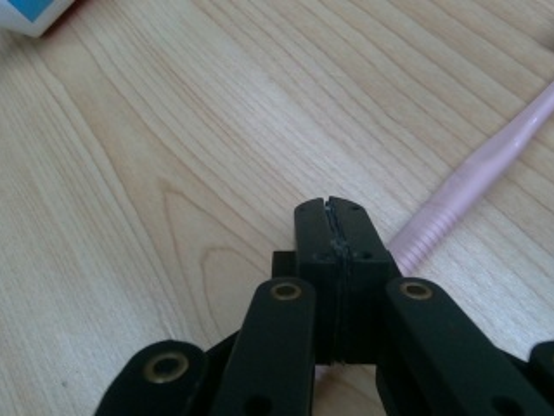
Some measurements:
Seen from the camera, the ribbed handle seen at [501, 146] lies at a depth of 118 millimeters.
From the camera's viewpoint, the closer of the spot at [508, 342] and the spot at [2, 148] is the spot at [508, 342].
From the ribbed handle seen at [501, 146] to the spot at [49, 344] it is 161 millimeters.
In this image, the depth of the spot at [468, 250] is roughly 110 millimeters.
Between the spot at [165, 300] and the spot at [224, 39], the greater distance from the camera belongs to the spot at [224, 39].
